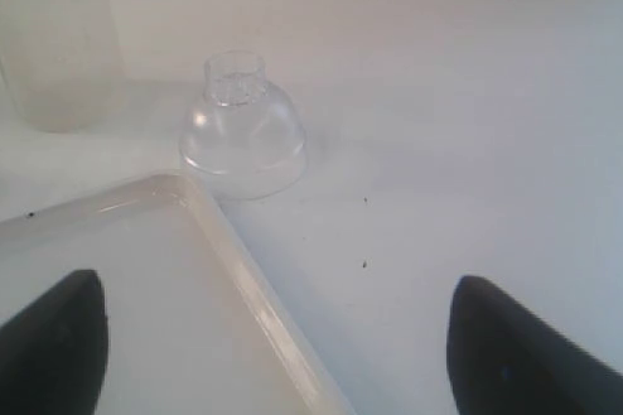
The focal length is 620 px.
How far should I advance the hand so its fingertips are level with the tray at (273, 328) (m)? No need to be exact.
Roughly 0.16 meters
